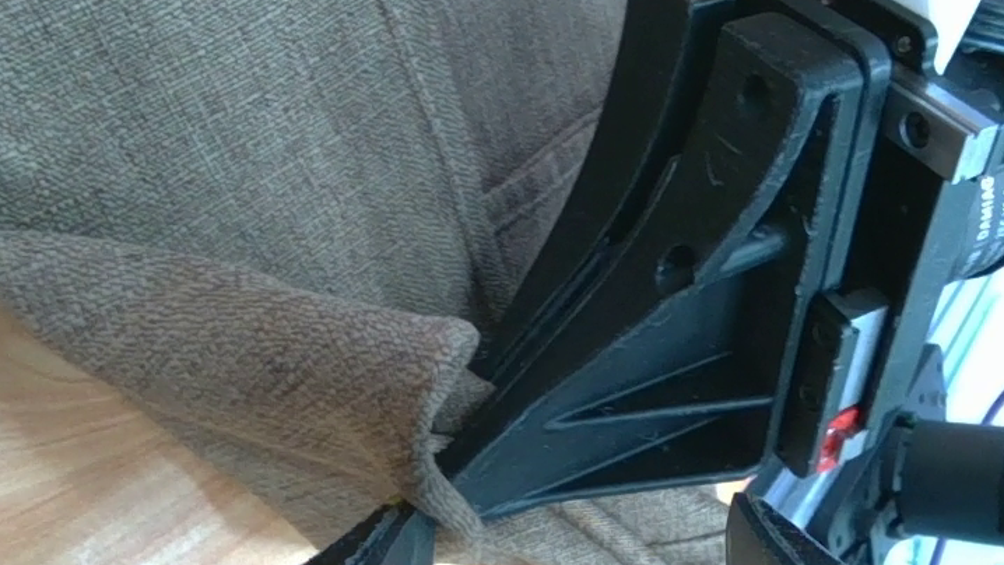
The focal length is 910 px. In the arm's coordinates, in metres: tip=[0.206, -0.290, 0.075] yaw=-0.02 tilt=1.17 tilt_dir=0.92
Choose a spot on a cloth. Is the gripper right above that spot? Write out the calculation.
Cloth: at (269, 83)
Going straight down, the gripper lands at: (310, 482)
Offset right in the image ≈ -0.013 m
Offset up in the image ≈ 0.079 m
Image right, in the arm's axes = (cos(yaw), sin(yaw)) = (cos(-0.02), sin(-0.02)) = (1.000, -0.020)
Image up, in the arm's axes = (-sin(yaw), cos(yaw)) = (0.020, 1.000)
Move = offset right * image right + offset up * image up = -0.013 * (1.000, -0.020) + 0.079 * (0.020, 1.000) = (-0.011, 0.079) m
Target = tip + move = (0.206, -0.290) + (-0.011, 0.079) = (0.195, -0.211) m
Length of the move = sqrt((-0.011)^2 + 0.079^2) = 0.080 m
Lined up (within 0.02 m)? 0.080 >= 0.02, so no
